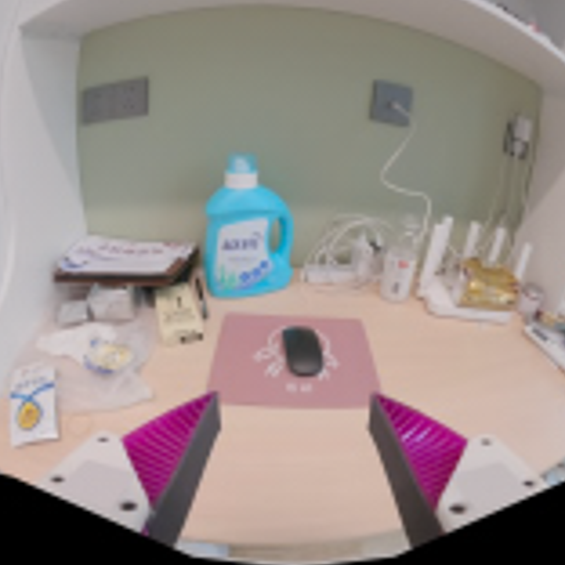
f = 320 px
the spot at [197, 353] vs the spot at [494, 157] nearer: The spot at [197, 353].
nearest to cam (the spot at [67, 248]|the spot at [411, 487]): The spot at [411, 487].
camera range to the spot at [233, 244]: 22.9 inches.
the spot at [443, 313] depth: 23.7 inches.
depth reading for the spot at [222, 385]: 17.5 inches.
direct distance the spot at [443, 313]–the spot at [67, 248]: 33.1 inches.
